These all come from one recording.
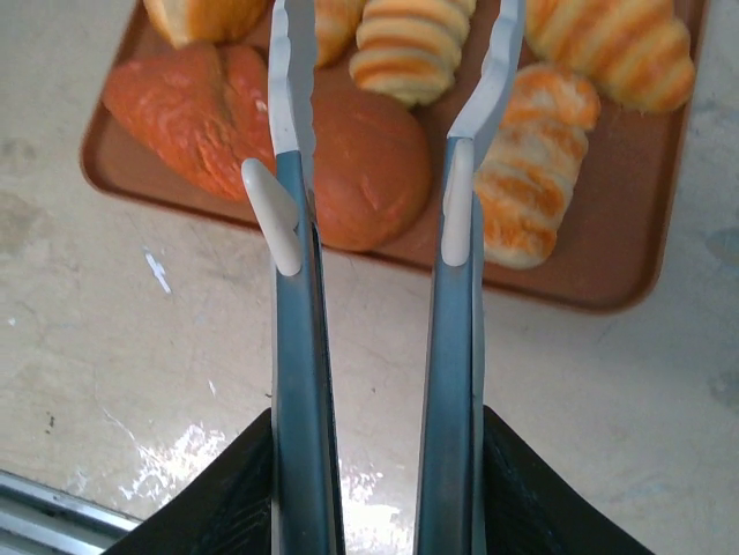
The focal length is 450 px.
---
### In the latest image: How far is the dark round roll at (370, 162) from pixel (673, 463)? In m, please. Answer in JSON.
{"estimate_m": 0.234}

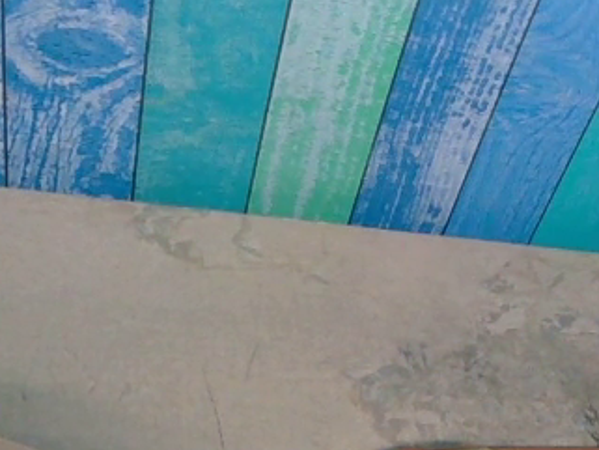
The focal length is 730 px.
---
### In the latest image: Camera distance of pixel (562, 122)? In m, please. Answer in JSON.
{"estimate_m": 0.635}

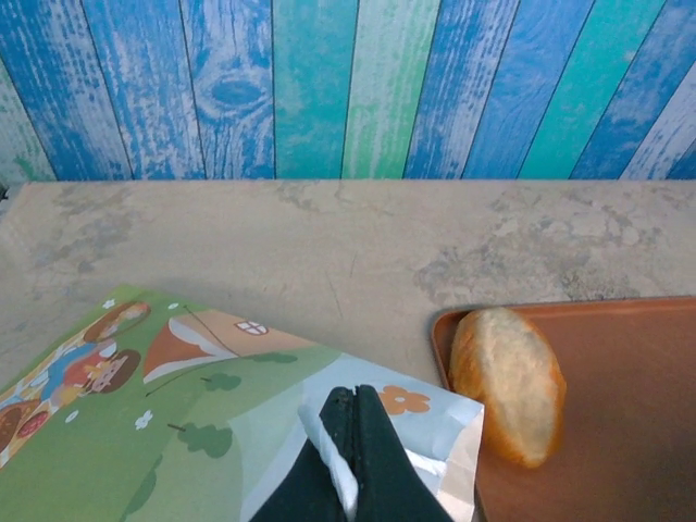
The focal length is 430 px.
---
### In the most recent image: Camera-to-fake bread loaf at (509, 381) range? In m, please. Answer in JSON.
{"estimate_m": 0.343}

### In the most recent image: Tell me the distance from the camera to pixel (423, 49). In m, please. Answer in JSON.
{"estimate_m": 0.513}

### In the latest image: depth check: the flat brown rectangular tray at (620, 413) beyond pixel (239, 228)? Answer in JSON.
{"estimate": false}

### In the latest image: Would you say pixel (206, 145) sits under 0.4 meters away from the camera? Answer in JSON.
{"estimate": false}

